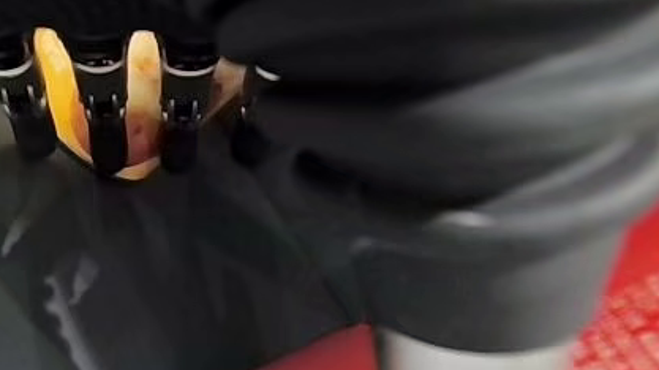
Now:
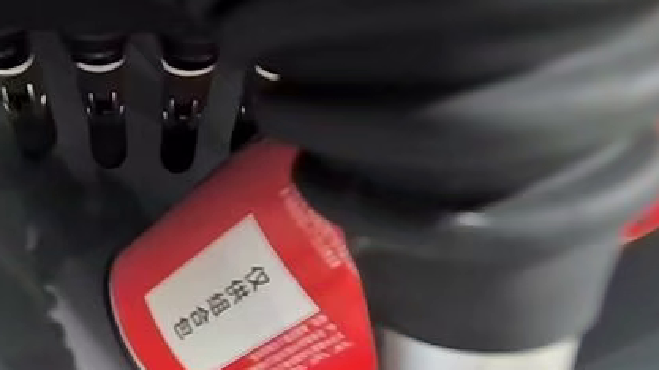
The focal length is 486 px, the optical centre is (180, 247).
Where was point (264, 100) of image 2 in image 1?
on the gripper
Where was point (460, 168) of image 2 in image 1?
on the gripper
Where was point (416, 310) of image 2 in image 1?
on the gripper
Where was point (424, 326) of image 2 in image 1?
on the gripper
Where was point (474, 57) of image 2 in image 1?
on the gripper
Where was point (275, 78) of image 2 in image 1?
on the gripper
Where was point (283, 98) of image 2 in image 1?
on the gripper
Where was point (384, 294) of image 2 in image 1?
on the gripper
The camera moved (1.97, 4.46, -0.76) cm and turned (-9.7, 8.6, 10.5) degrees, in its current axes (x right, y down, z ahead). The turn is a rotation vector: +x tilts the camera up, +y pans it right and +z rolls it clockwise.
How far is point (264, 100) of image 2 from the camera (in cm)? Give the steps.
Same point in image 1: it moves with the camera, so can't triangulate
Depth by eye ≈ 6.4 cm
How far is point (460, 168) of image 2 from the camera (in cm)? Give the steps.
Same point in image 1: it moves with the camera, so can't triangulate
Depth by eye ≈ 4.8 cm
